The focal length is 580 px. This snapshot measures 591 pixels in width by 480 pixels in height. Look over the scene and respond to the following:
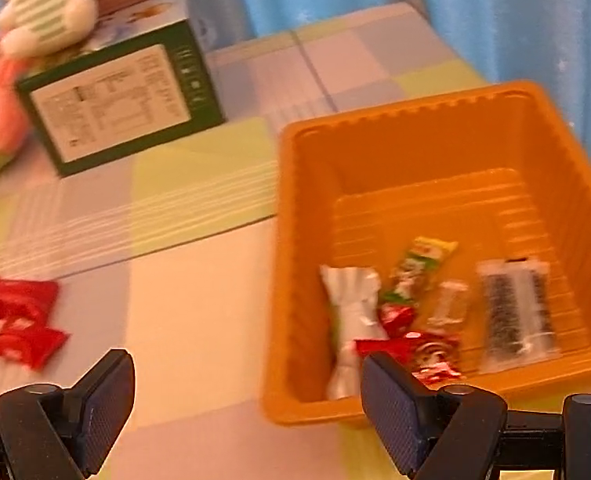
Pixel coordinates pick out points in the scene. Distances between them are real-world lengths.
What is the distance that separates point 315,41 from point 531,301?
512 mm

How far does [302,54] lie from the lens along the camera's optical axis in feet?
2.358

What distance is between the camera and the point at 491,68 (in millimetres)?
926

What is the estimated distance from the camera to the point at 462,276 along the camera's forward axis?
0.395 m

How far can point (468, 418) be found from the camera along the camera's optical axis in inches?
3.41

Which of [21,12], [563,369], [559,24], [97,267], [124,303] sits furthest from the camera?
[559,24]

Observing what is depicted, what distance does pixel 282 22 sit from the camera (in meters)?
0.902

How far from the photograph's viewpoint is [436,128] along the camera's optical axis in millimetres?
454

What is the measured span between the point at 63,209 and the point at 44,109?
112mm

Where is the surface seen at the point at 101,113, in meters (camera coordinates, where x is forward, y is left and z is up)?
(0.593, 0.206, 0.135)

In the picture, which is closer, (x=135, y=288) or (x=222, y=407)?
(x=222, y=407)

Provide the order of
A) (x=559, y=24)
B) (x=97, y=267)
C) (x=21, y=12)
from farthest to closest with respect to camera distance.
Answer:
(x=559, y=24), (x=21, y=12), (x=97, y=267)

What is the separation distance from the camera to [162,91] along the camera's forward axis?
0.591 meters

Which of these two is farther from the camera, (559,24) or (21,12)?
(559,24)

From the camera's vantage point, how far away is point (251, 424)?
348 mm

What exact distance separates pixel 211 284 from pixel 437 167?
20.5 cm

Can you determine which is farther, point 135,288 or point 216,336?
point 135,288

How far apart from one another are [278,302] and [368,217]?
6.18 inches

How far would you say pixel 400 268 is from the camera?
0.396m

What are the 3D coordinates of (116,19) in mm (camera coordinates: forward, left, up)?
(625, 205, 256)

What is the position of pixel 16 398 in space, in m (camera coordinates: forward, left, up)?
(0.086, 0.045, -0.027)

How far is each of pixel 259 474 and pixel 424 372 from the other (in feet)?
0.366

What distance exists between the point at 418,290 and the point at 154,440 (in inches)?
7.79
